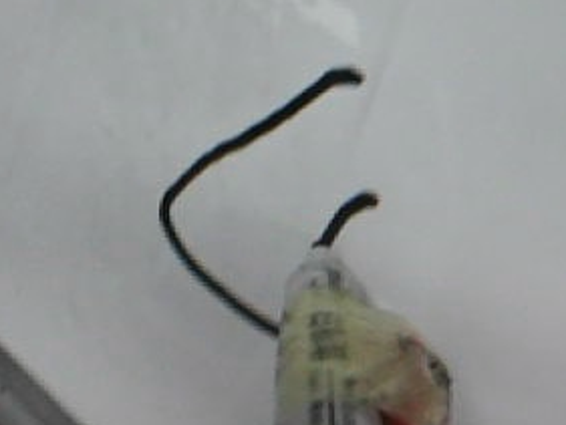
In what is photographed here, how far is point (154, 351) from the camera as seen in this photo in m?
0.24

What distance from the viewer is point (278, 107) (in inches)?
8.58

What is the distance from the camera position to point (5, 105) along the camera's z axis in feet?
0.85

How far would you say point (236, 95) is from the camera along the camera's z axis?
22.3 centimetres

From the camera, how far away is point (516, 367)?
0.19 meters

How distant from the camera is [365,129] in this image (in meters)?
0.21

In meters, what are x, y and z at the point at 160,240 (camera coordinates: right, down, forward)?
(-0.029, 0.007, 0.238)

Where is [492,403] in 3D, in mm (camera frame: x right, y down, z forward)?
(42, 39, 196)

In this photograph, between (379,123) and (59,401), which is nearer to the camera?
(379,123)

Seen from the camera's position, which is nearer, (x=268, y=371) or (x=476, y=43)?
(x=476, y=43)

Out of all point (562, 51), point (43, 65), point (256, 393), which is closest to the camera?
point (562, 51)

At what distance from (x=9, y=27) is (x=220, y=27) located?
2.54 inches

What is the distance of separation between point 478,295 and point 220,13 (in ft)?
0.28

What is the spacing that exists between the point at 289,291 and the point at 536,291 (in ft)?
0.17

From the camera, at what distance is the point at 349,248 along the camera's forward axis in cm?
21.1

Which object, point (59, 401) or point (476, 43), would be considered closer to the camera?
point (476, 43)

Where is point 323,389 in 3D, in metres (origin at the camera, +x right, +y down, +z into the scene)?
(0.005, 0.024, 0.131)

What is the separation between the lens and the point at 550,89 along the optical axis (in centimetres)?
18.5

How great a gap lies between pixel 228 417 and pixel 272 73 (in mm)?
81

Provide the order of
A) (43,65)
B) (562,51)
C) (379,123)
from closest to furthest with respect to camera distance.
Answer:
(562,51) → (379,123) → (43,65)

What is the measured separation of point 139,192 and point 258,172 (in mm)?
34

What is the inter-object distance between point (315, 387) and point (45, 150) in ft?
0.47

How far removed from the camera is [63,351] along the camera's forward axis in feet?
0.84
